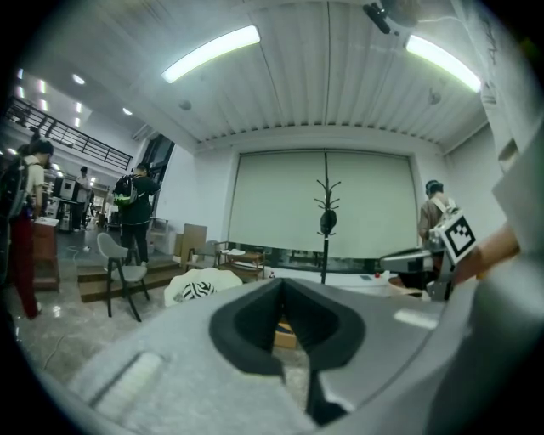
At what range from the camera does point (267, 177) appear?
7.477 ft

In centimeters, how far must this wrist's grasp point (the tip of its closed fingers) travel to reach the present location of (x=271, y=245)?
204.1

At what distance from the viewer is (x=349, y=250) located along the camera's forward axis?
180.8 cm

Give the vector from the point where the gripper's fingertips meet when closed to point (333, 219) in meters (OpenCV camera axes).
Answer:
(0.634, 0.020, 1.326)

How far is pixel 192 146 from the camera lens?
7.723 feet

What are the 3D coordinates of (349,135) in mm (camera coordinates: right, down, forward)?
(1178, -1301, 1783)

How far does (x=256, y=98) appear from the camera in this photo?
4.849 ft

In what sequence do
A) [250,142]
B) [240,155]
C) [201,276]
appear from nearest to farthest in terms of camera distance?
1. [201,276]
2. [250,142]
3. [240,155]

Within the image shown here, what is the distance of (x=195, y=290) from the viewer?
41.32 inches

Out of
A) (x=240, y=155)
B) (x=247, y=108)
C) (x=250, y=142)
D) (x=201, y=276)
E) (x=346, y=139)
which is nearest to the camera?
(x=201, y=276)

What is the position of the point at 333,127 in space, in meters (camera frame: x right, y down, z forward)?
(0.937, -1.486, 1.857)

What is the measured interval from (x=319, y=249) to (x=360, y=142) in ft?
6.384

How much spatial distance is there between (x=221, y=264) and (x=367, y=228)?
7.674 feet

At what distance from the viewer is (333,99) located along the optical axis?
4.533 feet

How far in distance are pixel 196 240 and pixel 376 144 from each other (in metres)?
3.691

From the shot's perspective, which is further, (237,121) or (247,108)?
(237,121)

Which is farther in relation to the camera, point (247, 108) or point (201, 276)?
point (247, 108)

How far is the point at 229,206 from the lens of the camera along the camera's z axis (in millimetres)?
2298

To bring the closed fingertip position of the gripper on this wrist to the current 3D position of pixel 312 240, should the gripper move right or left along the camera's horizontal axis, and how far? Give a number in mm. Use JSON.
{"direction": "right", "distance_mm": 519}

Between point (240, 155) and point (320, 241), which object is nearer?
point (320, 241)

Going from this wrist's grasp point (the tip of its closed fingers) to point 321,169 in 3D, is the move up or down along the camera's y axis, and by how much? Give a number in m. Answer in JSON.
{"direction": "up", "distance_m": 0.812}

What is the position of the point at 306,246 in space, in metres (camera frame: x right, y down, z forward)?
(0.435, 0.529, 1.964)

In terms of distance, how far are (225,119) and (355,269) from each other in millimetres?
3444

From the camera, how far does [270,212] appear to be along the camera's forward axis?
2.170m

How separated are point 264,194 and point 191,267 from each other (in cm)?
168.3

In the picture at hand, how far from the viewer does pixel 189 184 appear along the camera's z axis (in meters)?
2.456

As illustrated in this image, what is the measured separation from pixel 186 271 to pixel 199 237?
713 millimetres
